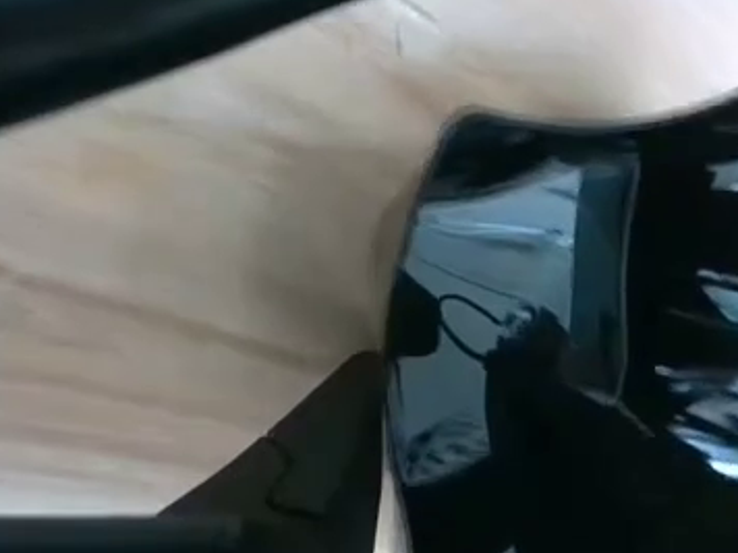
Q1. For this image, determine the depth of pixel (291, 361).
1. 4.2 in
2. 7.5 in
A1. 1

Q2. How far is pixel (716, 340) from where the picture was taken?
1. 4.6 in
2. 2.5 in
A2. 1

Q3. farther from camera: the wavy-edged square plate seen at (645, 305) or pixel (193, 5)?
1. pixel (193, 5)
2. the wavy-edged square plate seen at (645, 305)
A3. 2

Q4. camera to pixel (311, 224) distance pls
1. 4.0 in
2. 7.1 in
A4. 1

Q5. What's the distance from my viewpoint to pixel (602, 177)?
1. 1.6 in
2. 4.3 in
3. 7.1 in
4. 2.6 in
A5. 2

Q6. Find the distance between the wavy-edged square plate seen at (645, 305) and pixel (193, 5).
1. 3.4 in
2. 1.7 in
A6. 1

